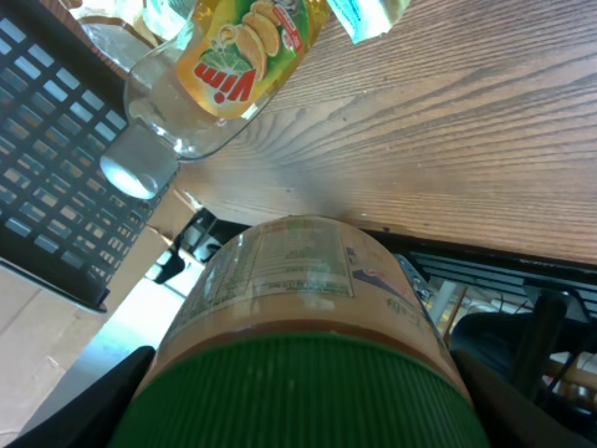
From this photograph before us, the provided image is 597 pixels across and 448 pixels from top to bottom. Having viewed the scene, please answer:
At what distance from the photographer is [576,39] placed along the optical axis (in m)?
0.181

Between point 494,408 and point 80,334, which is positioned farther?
point 80,334

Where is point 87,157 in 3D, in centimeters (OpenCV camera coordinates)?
(-27.9, -8.8, 54.1)

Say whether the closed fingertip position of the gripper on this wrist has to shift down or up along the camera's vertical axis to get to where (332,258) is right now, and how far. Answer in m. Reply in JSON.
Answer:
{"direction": "up", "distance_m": 0.027}

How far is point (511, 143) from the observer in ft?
0.842

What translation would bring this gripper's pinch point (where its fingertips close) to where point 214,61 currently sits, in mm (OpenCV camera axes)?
(-46, -116, 109)

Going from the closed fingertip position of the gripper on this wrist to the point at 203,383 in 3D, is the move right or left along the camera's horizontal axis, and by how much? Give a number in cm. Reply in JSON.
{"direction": "left", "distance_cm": 1.8}

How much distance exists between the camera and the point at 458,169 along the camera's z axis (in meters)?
0.311

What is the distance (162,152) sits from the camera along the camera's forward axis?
20.1cm

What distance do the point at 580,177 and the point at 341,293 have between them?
0.244 meters

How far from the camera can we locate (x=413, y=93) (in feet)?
0.890

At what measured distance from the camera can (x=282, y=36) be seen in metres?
0.224

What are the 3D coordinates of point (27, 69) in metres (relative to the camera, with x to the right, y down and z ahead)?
(-0.326, -0.187, 0.494)

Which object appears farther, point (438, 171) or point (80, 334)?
point (80, 334)

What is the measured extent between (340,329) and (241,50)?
18.3 centimetres

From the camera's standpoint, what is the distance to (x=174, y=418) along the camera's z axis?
59 millimetres

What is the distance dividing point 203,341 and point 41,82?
56.2 centimetres

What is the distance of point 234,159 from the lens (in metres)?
0.584

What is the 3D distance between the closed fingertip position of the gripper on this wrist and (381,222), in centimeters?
39.3

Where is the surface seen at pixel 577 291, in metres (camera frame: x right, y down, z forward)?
(0.236, 0.057, 0.329)

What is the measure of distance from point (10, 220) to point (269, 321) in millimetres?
540

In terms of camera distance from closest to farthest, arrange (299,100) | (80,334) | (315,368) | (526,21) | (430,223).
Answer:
(315,368)
(526,21)
(299,100)
(430,223)
(80,334)

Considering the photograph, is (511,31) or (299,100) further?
(299,100)

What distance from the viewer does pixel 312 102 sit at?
1.154ft

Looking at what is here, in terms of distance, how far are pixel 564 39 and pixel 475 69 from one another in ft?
0.159

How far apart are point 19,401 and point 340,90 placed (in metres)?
0.945

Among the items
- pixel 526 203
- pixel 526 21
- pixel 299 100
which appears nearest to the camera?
pixel 526 21
